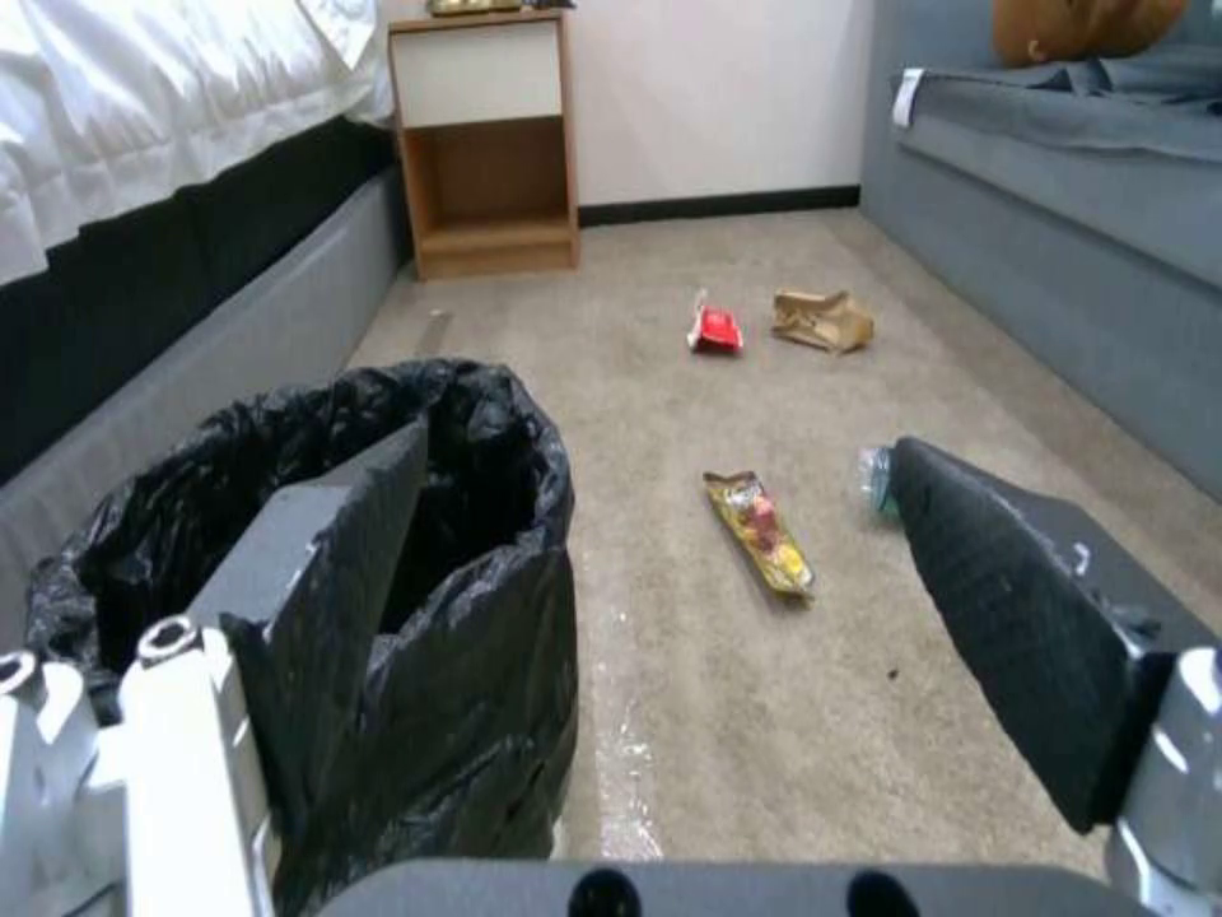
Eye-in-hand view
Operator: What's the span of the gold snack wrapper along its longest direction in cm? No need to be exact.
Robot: 18
